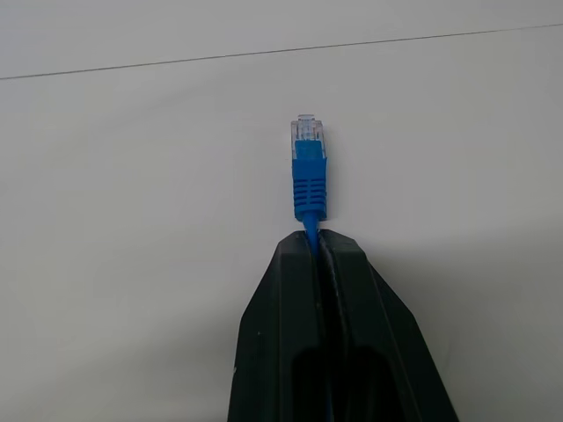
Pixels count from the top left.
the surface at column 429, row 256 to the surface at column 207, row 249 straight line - 7 centimeters
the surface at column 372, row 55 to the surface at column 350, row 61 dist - 1 centimeter
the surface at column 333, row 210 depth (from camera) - 11 centimeters
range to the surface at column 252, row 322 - 7 centimeters
